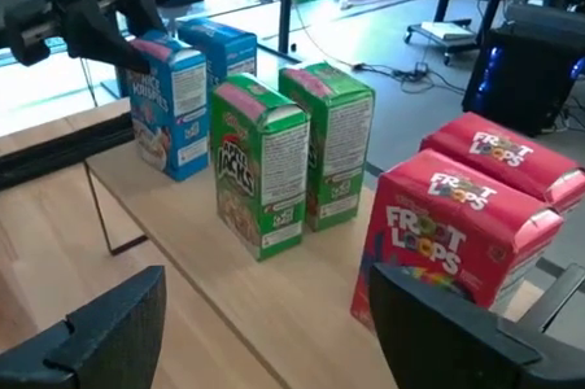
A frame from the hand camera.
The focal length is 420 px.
Input: Which side of the fingers is the blue cereal box seen at (167, 91) on, and how far over?
Output: 6.8 cm left, roughly.
Input: From the tips of the fingers, how far forward along the approach axis is the blue cereal box seen at (167, 91)?
Output: Looks like 28.1 cm.
Input: Self-check: in my camera frame, up or down to aim at the blue cereal box seen at (167, 91)?
Output: Move the hand up.
